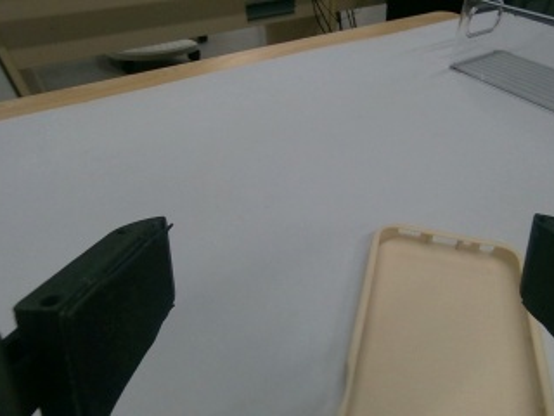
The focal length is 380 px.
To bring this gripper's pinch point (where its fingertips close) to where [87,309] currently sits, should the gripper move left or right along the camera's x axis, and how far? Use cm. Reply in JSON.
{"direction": "left", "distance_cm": 4.9}

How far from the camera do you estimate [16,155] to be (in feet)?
0.99

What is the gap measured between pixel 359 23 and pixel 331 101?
1455mm

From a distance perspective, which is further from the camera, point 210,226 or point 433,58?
point 433,58

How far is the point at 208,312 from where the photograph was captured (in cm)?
18.7

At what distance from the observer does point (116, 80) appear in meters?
0.45

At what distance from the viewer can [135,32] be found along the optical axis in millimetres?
1295

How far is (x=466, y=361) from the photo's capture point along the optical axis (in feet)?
0.52

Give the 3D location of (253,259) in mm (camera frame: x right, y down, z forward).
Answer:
(-13, 28, 211)

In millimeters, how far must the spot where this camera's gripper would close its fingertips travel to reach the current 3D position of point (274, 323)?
85

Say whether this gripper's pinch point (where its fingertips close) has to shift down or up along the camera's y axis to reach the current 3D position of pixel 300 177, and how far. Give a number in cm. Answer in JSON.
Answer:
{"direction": "up", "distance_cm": 2.9}

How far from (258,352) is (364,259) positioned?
0.08m

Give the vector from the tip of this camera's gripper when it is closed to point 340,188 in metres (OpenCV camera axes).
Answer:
(0.025, -0.021, 0.141)

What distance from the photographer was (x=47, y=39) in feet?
3.93

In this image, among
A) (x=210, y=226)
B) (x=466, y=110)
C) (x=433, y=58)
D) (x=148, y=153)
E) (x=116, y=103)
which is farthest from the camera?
(x=433, y=58)

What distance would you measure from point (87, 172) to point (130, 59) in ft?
5.98

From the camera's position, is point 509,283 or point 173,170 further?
point 173,170

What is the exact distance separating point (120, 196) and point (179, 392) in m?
0.14

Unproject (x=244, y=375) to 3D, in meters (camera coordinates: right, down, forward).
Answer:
(-0.013, 0.072, 0.162)

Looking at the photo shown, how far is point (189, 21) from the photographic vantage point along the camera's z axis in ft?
4.42

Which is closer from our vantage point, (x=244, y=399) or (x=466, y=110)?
(x=244, y=399)

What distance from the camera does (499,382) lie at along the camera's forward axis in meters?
0.15

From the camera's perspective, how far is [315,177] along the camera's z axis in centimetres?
26.4

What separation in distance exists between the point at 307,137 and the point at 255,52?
0.25 meters

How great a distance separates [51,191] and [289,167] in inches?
6.44

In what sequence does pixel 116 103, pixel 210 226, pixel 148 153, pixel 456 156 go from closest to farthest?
pixel 210 226
pixel 456 156
pixel 148 153
pixel 116 103

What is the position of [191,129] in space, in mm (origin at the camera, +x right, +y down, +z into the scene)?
(-71, -66, 321)
